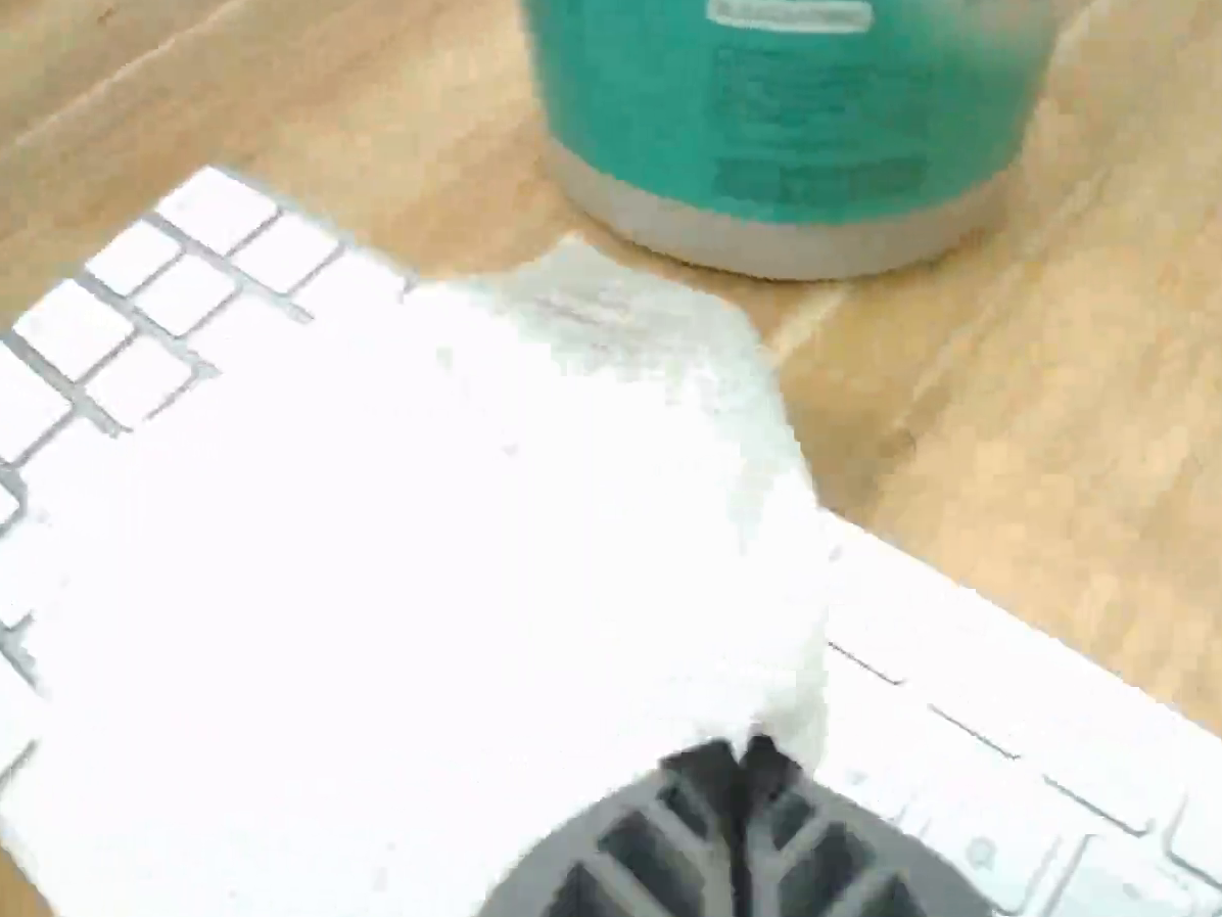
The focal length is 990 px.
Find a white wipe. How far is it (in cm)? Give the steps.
Location: (406, 590)
Endpoints: (21, 863), (782, 407)
Size in pixels = √((782 - 21)² + (863 - 407)²) = 887 px
Real size ≈ 13.4 cm
Depth = focal length × real size / size in pixels = 990 × 13.4 / 887 = 15.0 cm
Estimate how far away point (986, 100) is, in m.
0.167
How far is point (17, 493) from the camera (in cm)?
16.1
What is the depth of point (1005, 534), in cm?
16.4
